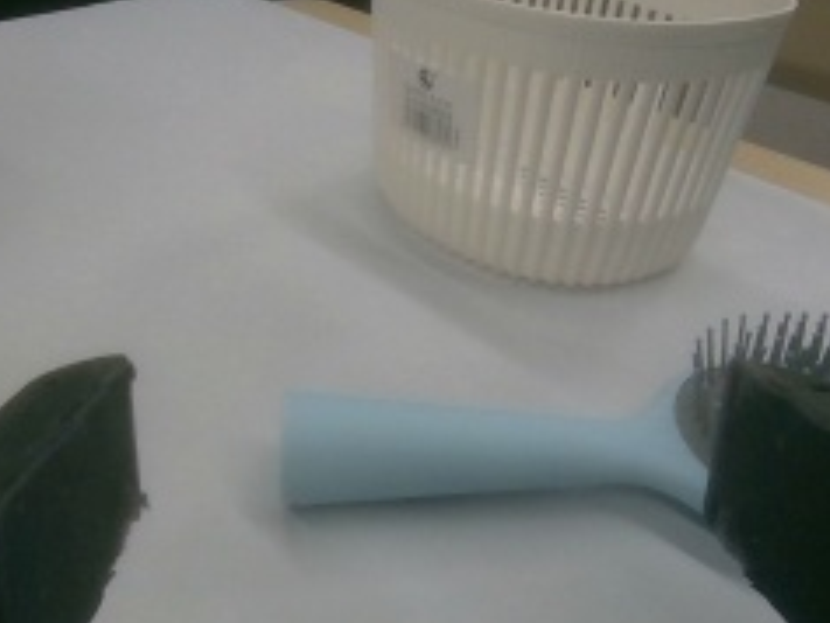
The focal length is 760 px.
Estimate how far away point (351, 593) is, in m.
0.188
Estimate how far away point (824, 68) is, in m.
1.512
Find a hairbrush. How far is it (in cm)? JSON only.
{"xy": [488, 446], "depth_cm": 20.7}
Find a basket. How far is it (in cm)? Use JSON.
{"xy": [576, 120], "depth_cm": 24.8}
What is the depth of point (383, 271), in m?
0.304
